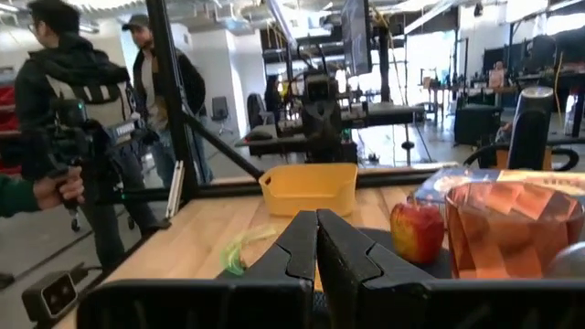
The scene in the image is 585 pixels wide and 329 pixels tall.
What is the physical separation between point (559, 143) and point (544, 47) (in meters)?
1.754

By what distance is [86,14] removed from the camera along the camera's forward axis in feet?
13.757

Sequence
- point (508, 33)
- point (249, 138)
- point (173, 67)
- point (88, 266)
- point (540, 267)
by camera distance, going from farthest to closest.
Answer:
point (508, 33), point (249, 138), point (173, 67), point (88, 266), point (540, 267)

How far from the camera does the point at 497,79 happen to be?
457.9cm

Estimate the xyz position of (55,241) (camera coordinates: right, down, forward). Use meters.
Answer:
(-2.014, 0.641, 2.508)

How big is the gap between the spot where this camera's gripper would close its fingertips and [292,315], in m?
0.074

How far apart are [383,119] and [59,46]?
1.428 meters

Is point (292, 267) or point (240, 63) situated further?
point (240, 63)

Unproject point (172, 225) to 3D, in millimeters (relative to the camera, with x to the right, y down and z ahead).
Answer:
(-256, 126, 639)

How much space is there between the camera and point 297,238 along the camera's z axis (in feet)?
0.256

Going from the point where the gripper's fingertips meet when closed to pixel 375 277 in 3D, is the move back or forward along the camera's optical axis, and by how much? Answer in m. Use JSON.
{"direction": "back", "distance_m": 0.049}

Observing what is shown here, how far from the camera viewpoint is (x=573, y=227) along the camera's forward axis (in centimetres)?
19.4

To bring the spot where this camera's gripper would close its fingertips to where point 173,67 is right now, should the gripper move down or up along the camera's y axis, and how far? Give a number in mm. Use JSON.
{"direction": "up", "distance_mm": 258}

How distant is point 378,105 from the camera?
137.7 centimetres

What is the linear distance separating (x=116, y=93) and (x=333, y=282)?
1.657m

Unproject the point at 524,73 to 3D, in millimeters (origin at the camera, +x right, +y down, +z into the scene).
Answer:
(3386, -1352, 4229)

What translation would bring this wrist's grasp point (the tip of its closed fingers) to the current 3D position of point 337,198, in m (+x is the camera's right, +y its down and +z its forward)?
(0.082, 0.044, 0.468)

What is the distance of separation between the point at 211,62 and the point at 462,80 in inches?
163.44

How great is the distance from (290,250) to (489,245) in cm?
21.6

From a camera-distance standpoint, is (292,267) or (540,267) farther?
(540,267)

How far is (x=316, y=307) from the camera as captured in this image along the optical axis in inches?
12.03

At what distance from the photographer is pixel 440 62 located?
4.790 m

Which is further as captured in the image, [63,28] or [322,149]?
[63,28]

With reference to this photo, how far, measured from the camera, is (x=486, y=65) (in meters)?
4.732

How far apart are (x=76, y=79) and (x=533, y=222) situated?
1.597 metres

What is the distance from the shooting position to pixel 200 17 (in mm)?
4776

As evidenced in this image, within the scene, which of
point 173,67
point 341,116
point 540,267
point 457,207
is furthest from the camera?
point 173,67
